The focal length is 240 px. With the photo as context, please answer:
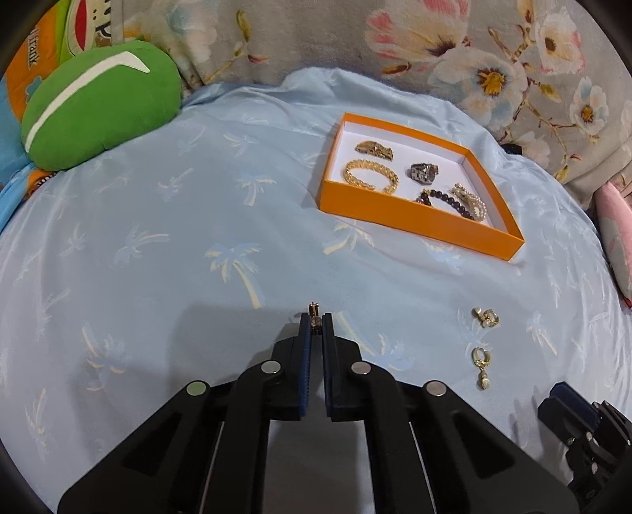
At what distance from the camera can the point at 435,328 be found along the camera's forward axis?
0.460 ft

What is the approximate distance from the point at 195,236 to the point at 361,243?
0.125 m

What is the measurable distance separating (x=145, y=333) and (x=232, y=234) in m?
0.094

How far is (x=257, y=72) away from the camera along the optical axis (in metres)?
0.358

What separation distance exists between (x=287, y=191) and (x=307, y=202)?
0.023 m

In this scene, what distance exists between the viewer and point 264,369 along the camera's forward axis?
7.6cm

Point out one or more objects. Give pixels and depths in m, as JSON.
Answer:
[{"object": "small gold earring", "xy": [314, 312], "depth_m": 0.129}]

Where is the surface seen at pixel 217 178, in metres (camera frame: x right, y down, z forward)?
(-0.097, -0.077, 0.216)

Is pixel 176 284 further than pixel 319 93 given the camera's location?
No

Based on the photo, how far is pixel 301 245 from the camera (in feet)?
0.564

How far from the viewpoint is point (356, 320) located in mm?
139

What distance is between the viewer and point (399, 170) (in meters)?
0.270

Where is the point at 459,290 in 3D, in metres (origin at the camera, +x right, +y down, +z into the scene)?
(0.110, 0.026, 0.163)

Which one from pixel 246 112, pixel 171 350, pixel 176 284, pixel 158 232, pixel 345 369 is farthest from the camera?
pixel 246 112

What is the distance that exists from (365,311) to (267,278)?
64 millimetres

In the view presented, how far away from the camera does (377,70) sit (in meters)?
0.342

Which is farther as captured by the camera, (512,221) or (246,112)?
(246,112)

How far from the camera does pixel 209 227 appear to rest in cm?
17.3
